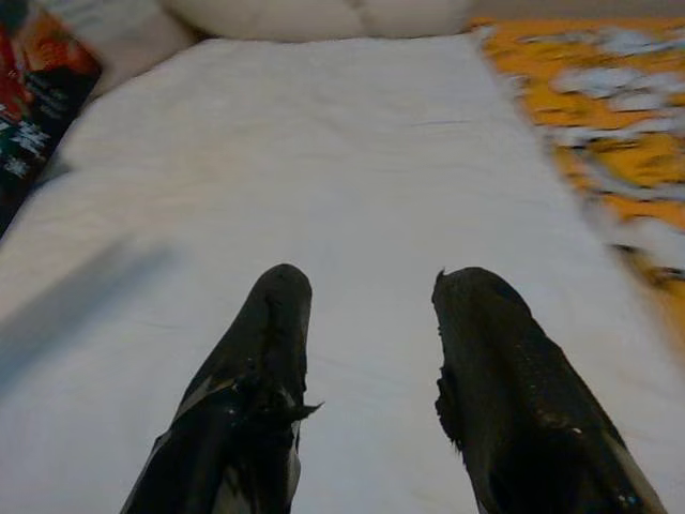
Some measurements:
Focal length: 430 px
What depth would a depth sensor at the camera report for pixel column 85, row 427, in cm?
26.7
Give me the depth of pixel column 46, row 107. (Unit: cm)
27.0
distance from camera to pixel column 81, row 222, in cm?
44.5
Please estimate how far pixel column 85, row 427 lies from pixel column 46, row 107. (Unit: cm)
20.0
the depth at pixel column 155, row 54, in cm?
94.5
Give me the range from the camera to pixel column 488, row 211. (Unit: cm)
43.7
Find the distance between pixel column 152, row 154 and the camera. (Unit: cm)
56.6
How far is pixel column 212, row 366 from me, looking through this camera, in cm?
6.8
